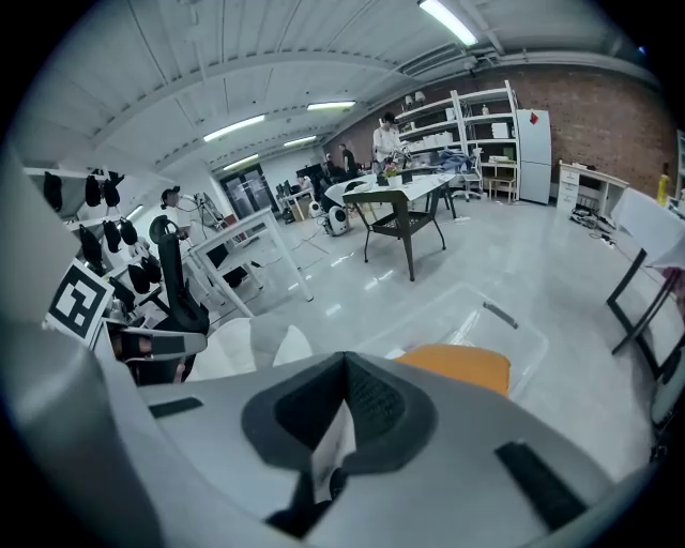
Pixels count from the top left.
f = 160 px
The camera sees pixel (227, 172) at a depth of 459.7 cm.
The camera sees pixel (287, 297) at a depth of 151.3 cm.
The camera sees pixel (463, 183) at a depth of 241.8 cm.
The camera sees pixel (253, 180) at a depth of 507.9 cm.
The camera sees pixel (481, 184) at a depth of 222.2 cm.
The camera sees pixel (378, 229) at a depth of 131.8 cm.
